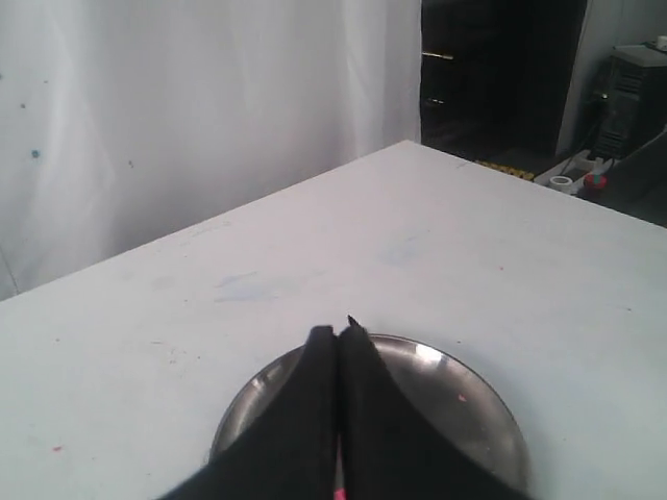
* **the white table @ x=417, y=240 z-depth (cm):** 73.7
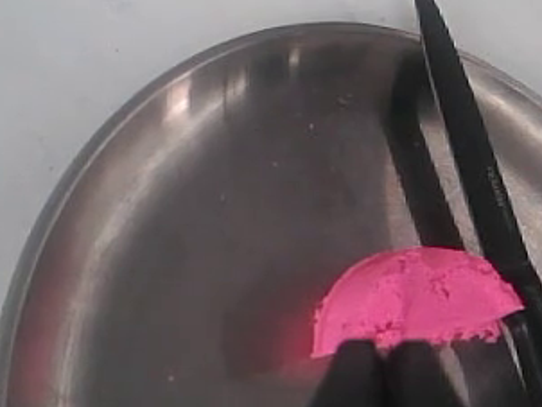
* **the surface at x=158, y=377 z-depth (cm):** 24.3
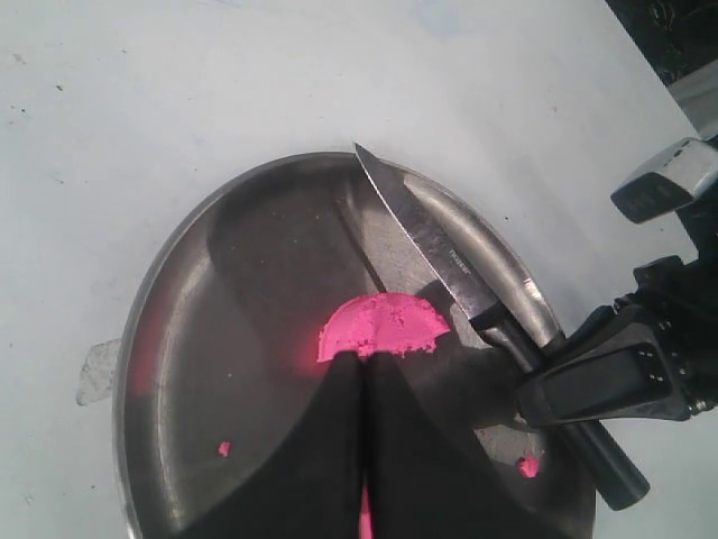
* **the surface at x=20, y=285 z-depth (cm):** 21.0
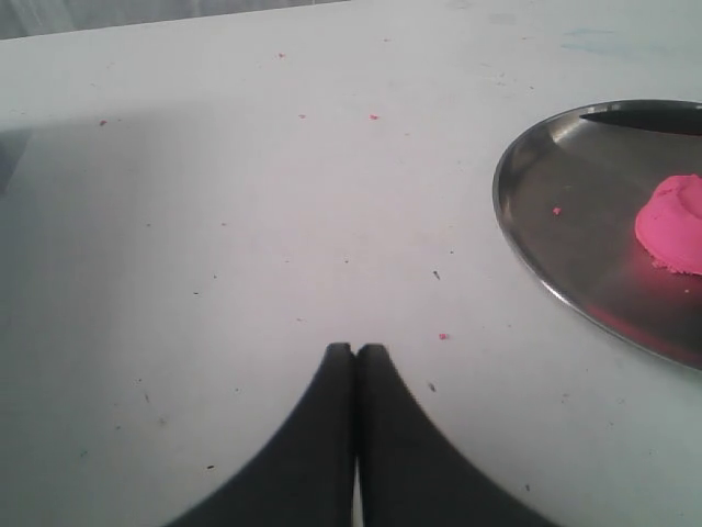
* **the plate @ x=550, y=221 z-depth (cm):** 34.1
